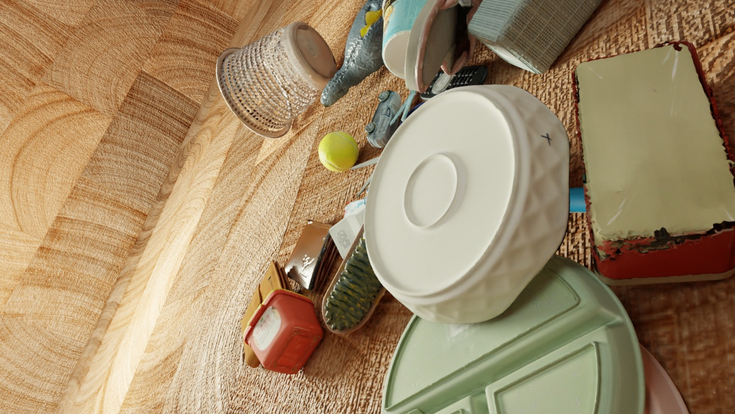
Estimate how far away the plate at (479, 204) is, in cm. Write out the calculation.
Edges: (467, 86), (467, 323)
Actual size across the line of sight: about 19.5 cm
Size in the image = 323 - 86 = 237 px
Focal length: about 530 px
Depth = focal length * actual size / size in the image = 530 * 19.5 / 237 = 43.6 cm
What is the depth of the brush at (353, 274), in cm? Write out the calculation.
Edges: (363, 226), (334, 333)
Actual size across the line of sight: about 13.0 cm
Size in the image = sqrt((363 - 334)^2 + (333 - 226)^2) = 111 px
Depth = focal length * actual size / size in the image = 530 * 13.0 / 111 = 62.1 cm
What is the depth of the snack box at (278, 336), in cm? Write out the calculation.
Edges: (308, 298), (261, 365)
Actual size across the line of sight: about 10.8 cm
Size in the image = sqrt((308 - 261)^2 + (365 - 298)^2) = 82 px
Depth = focal length * actual size / size in the image = 530 * 10.8 / 82 = 69.8 cm
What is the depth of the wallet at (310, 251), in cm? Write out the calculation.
Edges: (329, 224), (299, 284)
Actual size across the line of sight: about 10.2 cm
Size in the image = sqrt((329 - 299)^2 + (284 - 224)^2) = 67 px
Depth = focal length * actual size / size in the image = 530 * 10.2 / 67 = 80.7 cm
